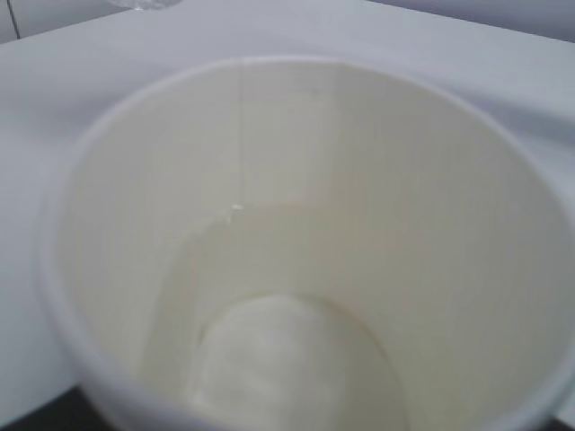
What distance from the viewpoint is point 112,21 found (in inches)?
18.06

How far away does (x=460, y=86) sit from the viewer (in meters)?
0.389

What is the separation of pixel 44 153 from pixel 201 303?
0.190m

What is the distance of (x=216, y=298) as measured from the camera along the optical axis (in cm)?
11.2

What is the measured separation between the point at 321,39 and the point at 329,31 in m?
0.031

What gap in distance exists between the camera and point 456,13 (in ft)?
1.959

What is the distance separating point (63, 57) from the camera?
0.367 metres

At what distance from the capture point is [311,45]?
0.458 meters

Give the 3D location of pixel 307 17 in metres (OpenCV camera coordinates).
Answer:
(0.025, -0.224, 0.542)

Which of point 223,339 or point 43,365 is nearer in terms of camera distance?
point 223,339

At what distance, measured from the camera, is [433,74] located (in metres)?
0.410

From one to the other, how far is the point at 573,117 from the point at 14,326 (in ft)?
1.285

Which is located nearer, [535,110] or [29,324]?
[29,324]

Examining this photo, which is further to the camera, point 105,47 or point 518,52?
point 518,52

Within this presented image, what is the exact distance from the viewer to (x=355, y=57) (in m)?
0.435

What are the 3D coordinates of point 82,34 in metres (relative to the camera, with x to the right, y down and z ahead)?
(-0.192, -0.156, 0.417)

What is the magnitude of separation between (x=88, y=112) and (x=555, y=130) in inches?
13.02

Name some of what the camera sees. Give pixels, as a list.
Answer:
- little clear water [296,297]
- cup [296,180]
